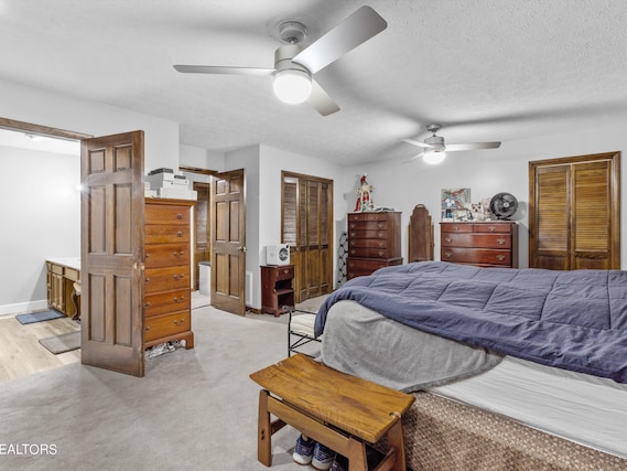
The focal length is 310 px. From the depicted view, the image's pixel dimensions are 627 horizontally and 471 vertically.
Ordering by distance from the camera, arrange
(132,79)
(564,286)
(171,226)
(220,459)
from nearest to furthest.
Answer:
(220,459)
(564,286)
(132,79)
(171,226)

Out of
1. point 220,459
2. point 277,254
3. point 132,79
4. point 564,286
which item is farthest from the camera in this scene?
point 277,254

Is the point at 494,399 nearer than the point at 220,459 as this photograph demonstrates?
Yes

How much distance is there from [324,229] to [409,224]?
152cm

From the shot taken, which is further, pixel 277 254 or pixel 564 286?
pixel 277 254

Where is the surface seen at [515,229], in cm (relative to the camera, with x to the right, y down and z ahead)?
(275, -7, 430)

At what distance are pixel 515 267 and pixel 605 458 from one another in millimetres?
3697

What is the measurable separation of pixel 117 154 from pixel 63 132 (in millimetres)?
639

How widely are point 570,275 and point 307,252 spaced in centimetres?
369

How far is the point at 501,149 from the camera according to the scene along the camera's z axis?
461 centimetres

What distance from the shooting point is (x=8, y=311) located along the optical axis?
4510 mm

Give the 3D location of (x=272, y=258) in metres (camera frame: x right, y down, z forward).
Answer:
(-0.60, 0.34, 4.59)

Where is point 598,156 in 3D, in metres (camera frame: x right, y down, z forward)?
(3.59, -1.00, 3.98)

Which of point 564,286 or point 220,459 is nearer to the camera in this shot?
point 220,459

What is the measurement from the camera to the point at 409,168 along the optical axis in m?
5.44

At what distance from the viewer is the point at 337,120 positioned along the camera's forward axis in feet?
11.9

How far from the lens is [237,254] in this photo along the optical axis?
15.5 feet

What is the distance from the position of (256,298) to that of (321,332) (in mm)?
2703

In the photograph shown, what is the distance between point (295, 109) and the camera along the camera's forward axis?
10.8 ft

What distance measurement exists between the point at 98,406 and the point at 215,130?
3.08 m

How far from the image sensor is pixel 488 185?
4716 millimetres

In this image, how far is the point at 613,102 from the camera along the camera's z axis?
313 centimetres

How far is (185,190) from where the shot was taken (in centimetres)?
334
